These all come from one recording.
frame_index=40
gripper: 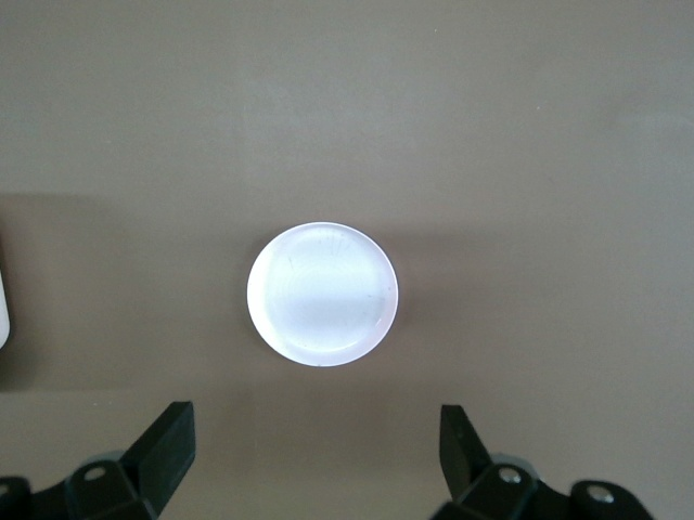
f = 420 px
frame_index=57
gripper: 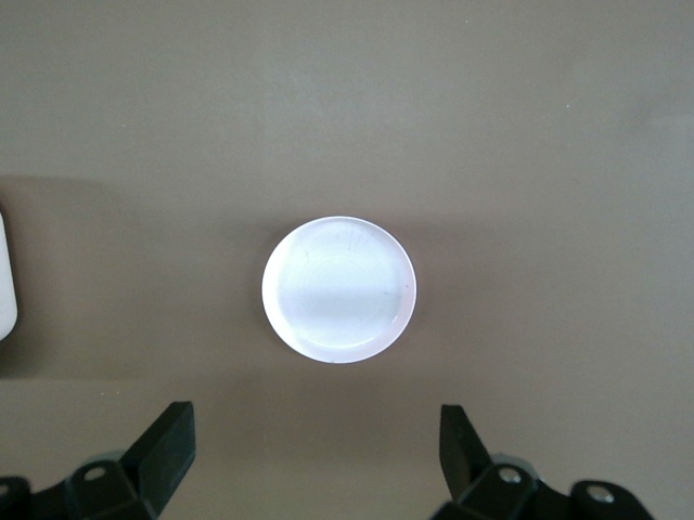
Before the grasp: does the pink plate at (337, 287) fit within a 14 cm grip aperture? No.
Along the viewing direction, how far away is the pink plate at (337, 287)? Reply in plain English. Roughly 51.9 cm.
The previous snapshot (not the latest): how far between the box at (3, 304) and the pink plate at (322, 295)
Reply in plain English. 39.0 cm
